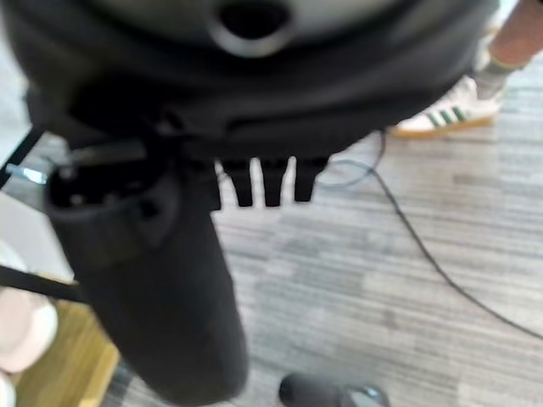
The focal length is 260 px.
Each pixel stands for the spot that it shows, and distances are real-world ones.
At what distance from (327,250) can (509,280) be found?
0.339 metres

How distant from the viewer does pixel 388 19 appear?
4.9 centimetres

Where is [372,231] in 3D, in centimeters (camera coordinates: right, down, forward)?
(23.3, 4.5, 59.4)

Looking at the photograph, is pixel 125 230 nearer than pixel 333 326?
Yes

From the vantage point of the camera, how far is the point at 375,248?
1.879 feet

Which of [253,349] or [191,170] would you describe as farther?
[253,349]

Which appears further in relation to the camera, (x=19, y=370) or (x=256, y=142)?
(x=19, y=370)

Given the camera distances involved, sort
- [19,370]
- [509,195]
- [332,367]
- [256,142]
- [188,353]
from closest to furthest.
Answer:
1. [256,142]
2. [188,353]
3. [19,370]
4. [332,367]
5. [509,195]

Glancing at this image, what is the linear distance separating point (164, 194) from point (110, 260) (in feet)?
0.080

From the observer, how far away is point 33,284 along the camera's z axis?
1.105 ft

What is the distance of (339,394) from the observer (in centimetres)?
46.0

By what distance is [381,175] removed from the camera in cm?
65.6

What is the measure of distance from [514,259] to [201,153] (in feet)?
2.166

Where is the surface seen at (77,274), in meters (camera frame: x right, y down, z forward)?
(-0.057, 0.019, 0.076)

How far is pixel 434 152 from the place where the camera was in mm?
652

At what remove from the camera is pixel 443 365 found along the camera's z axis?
0.448m

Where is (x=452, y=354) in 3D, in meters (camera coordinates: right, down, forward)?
(0.319, 0.252, 0.452)

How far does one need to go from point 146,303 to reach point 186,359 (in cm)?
3.1

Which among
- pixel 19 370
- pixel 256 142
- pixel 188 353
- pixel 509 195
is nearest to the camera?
pixel 256 142

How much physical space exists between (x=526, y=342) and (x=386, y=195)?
36.2 cm

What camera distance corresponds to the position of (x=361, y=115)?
0.210ft

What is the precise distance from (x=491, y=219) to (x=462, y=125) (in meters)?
0.255

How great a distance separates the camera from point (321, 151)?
7.6 cm
